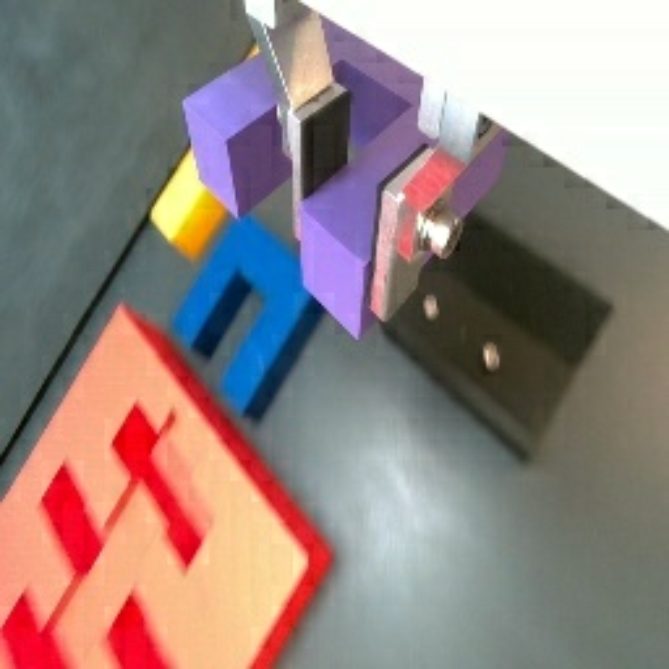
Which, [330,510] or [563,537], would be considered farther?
[330,510]

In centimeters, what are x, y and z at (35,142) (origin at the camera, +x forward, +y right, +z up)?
(38.7, -27.9, 14.0)

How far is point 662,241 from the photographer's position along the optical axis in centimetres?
27.5

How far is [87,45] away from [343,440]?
1.216ft

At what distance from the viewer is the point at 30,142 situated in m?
0.386

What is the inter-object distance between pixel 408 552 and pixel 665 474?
0.526 feet

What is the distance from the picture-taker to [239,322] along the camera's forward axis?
370 mm

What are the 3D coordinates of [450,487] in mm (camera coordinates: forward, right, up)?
(283, 86, -78)

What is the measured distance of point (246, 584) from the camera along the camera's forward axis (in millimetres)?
258

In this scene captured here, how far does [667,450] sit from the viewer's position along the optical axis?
0.814 feet

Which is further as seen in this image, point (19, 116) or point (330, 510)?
point (19, 116)

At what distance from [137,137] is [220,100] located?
0.967ft

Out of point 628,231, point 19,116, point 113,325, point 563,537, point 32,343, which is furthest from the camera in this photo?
point 32,343

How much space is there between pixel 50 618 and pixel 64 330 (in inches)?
8.43

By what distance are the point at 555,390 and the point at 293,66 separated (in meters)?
0.233

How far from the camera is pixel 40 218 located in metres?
0.399

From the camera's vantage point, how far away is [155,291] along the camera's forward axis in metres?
0.413

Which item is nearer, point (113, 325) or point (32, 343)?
point (113, 325)

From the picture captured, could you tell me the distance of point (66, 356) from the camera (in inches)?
17.01

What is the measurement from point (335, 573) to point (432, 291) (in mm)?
172

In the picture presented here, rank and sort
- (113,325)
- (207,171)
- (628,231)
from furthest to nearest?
(113,325)
(628,231)
(207,171)

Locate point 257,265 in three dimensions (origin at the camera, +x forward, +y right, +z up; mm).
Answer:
(342, -58, 45)

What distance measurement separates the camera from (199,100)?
0.175 meters
